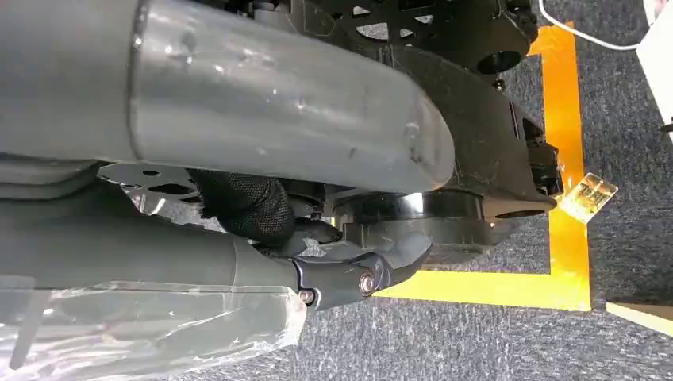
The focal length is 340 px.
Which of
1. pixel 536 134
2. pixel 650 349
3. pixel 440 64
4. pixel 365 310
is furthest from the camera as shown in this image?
pixel 365 310

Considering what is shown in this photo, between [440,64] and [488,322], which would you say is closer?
[440,64]

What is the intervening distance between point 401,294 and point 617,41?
2.183 feet

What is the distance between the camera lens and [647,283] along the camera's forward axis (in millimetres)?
569

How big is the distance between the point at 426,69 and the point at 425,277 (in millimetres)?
594

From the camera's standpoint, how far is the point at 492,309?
0.663 m

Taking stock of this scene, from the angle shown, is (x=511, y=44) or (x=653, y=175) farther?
(x=653, y=175)

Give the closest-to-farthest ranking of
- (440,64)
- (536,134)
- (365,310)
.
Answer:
(440,64) < (536,134) < (365,310)

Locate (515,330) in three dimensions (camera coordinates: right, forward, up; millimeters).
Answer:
(334, 638, -257)

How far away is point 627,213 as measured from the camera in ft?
1.970

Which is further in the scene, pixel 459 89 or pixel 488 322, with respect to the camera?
pixel 488 322

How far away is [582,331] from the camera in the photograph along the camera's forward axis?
1.946 ft

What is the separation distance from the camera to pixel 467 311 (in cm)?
68.2

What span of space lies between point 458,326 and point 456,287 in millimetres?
75

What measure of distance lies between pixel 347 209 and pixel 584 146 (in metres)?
0.635

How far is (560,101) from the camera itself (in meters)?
0.685

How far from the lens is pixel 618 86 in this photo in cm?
64.9

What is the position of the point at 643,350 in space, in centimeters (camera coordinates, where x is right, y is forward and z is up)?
(49.9, 55.5, -25.6)

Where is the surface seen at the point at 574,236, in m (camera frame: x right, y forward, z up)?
(0.438, 0.629, -0.079)

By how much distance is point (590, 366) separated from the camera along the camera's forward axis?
1.900ft

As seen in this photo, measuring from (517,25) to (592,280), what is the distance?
0.498 metres

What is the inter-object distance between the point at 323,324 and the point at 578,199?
1.941 feet

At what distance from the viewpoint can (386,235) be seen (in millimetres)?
215
